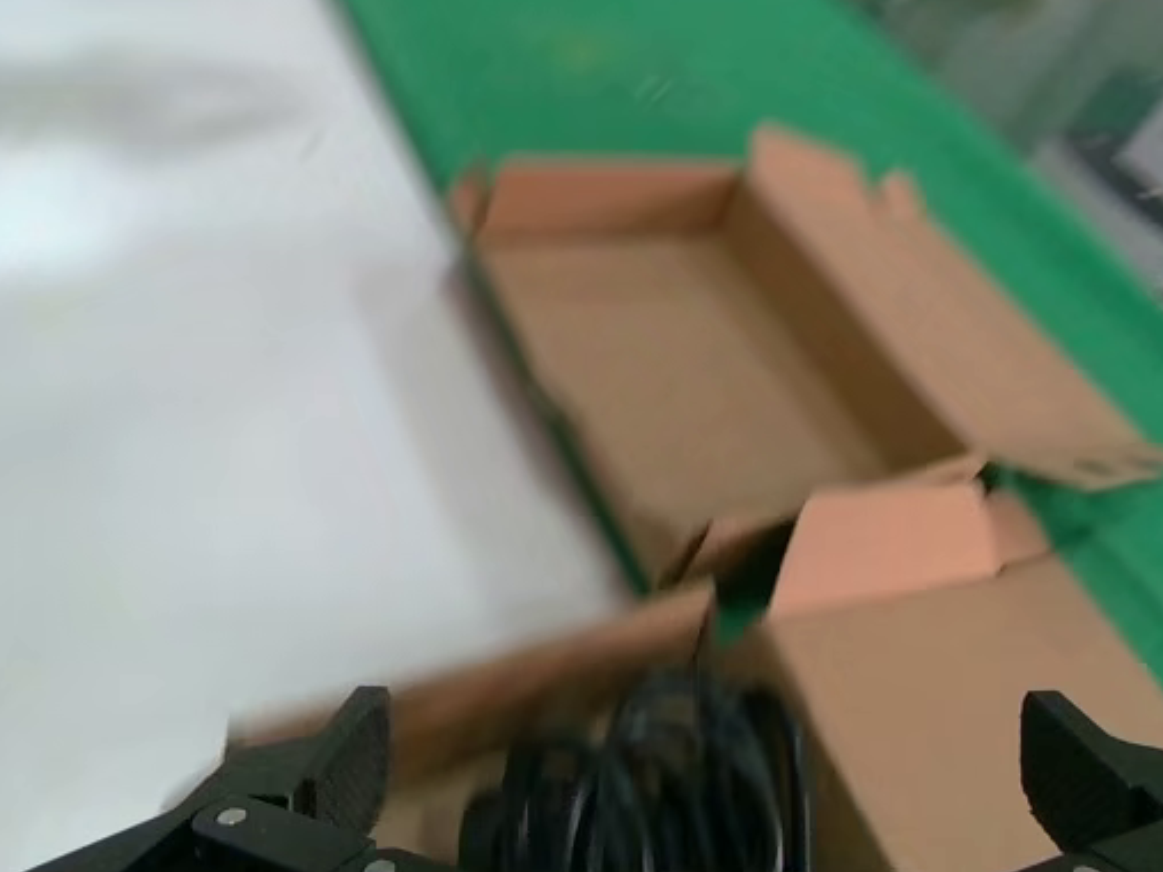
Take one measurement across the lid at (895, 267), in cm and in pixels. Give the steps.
Actual size ~ 31.4 cm
Edges: (763, 129), (1106, 487)
Size in the image = sqrt((1106 - 763)**2 + (487 - 129)**2) = 496 px
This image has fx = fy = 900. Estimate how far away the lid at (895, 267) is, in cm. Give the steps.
Depth = focal length * actual size / size in the image = 900 * 31.4 / 496 = 57.0 cm
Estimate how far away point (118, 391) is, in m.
0.39
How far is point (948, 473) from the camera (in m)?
0.43
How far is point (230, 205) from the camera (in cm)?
48.6
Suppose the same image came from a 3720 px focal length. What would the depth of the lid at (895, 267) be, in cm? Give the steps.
Depth = focal length * actual size / size in the image = 3720 * 31.4 / 496 = 235.5 cm
